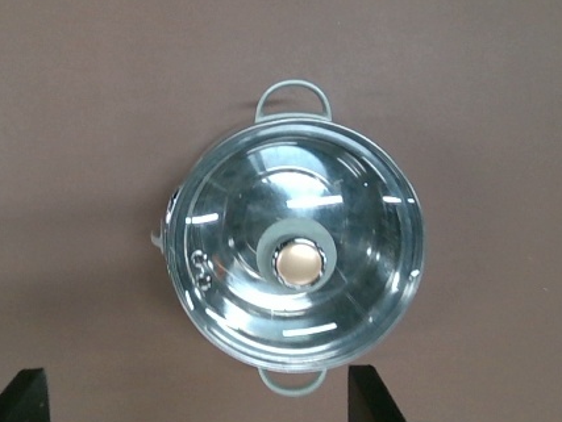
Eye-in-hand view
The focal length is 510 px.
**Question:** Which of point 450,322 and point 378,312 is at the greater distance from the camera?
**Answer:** point 450,322

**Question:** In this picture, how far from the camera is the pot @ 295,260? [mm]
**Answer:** 428 millimeters

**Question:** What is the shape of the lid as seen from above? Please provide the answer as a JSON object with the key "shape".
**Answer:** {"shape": "circular"}

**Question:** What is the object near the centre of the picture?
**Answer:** It is a pot with a transparent lid.

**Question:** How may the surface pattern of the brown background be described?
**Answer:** The brown background is plain, with no prominent pattern.

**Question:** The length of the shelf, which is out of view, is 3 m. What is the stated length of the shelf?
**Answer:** 3 m

